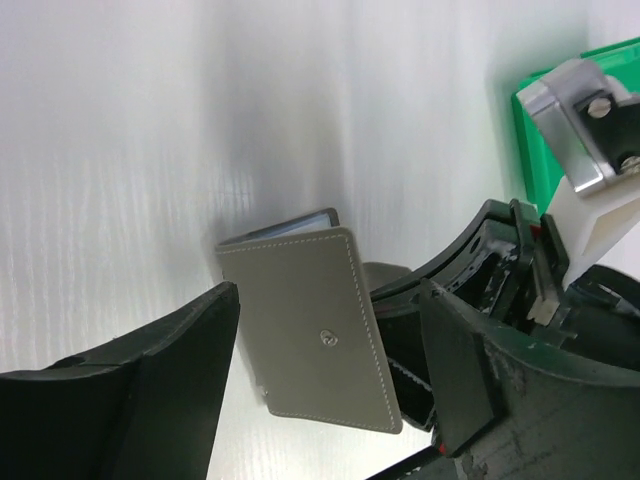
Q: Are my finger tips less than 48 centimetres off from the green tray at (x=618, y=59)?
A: yes
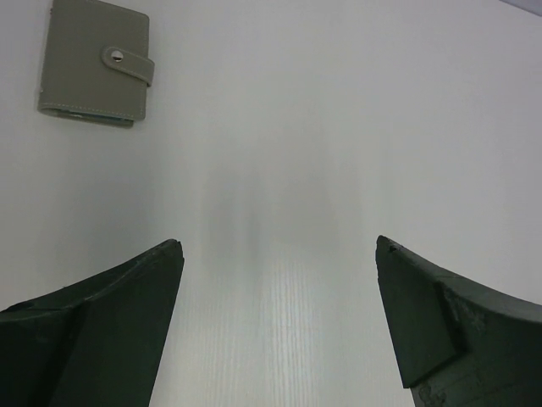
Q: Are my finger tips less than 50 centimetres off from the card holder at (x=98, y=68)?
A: yes
